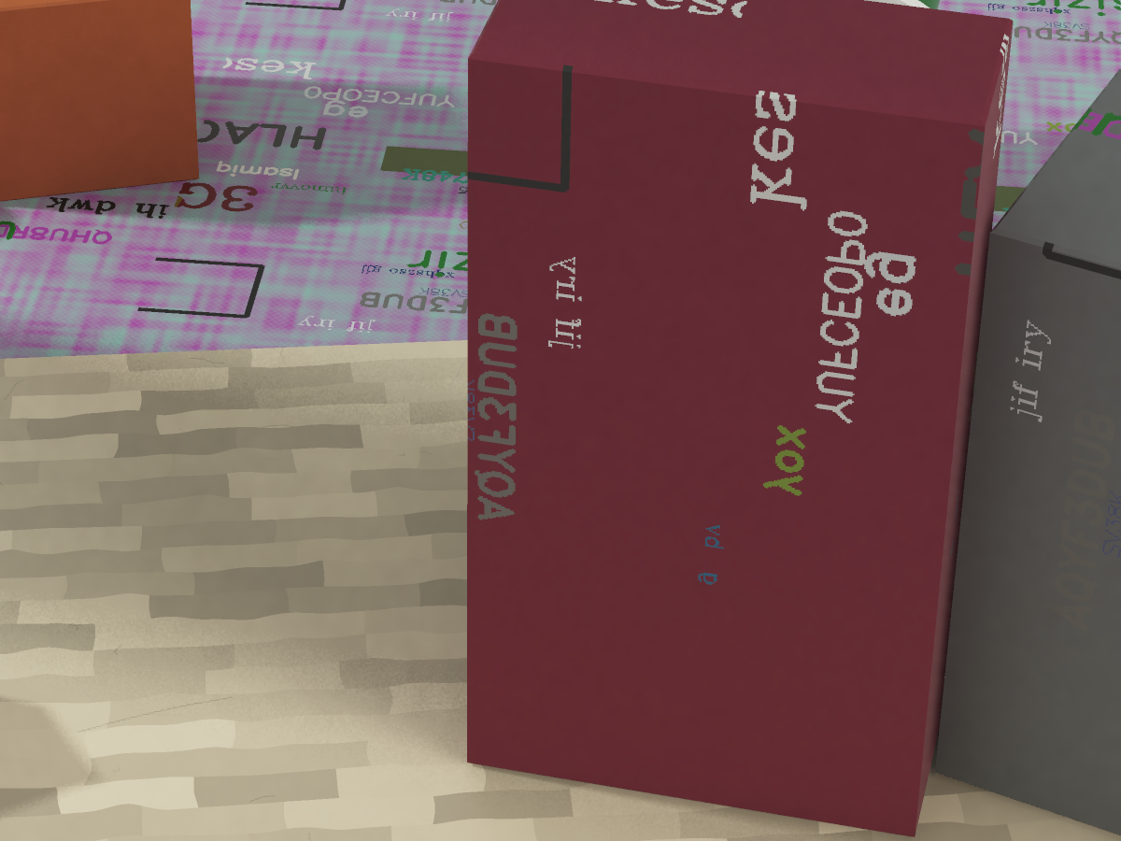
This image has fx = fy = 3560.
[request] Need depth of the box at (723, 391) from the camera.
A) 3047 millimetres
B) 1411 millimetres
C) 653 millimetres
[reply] C
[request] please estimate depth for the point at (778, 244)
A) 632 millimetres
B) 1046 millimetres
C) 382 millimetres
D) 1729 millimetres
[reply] A
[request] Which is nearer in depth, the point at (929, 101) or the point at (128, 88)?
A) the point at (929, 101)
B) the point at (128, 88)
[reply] A
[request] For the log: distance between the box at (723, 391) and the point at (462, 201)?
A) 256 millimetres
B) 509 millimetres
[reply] A
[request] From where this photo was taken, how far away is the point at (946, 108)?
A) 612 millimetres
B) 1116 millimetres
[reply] A
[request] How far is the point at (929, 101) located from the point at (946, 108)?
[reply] 4 millimetres
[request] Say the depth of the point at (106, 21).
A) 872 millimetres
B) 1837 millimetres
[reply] A
